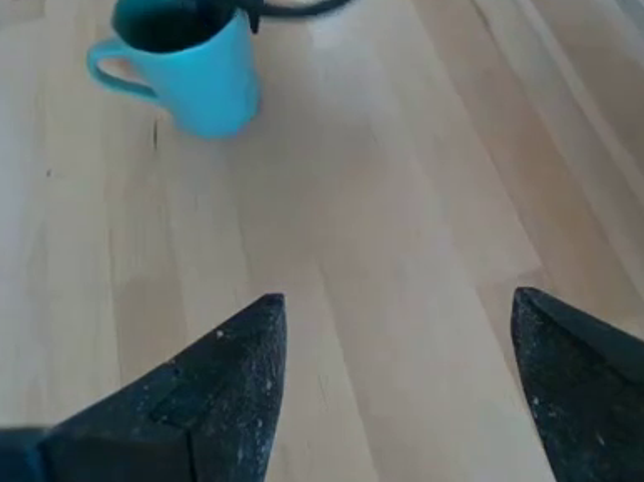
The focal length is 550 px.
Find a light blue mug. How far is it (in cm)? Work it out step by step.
Position in the image: (216, 104)
Edge pixels: (112, 15), (258, 96)
Span in the image = √((258 − 112)² + (96 − 15)²) = 167 px
Real span ≈ 11.3 cm
Depth = focal length × real span / span in the image = 550 × 11.3 / 167 = 37.2 cm
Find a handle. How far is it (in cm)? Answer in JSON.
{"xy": [127, 87], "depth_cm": 43.1}
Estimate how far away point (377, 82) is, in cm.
43.6
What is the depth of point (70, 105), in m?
0.458
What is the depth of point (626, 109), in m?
0.401
